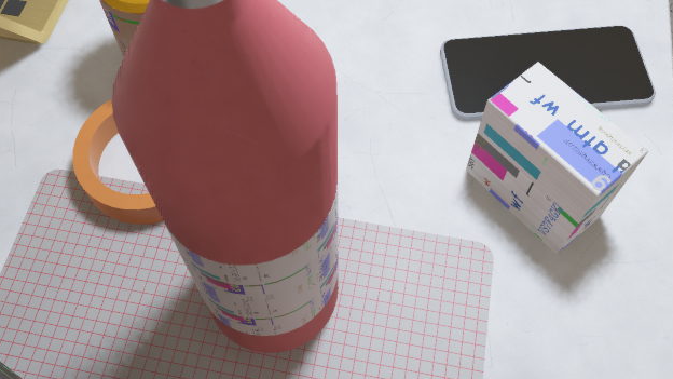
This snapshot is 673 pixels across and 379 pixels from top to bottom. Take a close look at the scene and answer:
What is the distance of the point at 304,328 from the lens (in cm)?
44.3

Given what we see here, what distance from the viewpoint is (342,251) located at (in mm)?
499

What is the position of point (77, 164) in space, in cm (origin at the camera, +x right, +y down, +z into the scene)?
(-18.2, -1.7, 50.3)

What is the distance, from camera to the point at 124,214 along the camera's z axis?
1.626 feet

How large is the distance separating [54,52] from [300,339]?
315mm

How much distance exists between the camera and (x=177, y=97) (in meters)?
0.241

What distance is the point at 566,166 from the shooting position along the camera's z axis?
42.6 cm

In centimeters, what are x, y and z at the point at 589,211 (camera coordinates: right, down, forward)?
(15.2, 1.3, 44.3)

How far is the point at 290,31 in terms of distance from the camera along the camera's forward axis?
254 mm

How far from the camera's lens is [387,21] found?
591 millimetres

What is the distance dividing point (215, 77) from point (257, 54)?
0.052 feet

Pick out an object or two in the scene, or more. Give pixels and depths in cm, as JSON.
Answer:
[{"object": "box", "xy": [551, 157], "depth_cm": 43.0}, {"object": "bottle", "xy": [233, 131], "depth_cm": 24.8}]

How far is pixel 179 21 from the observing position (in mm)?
223
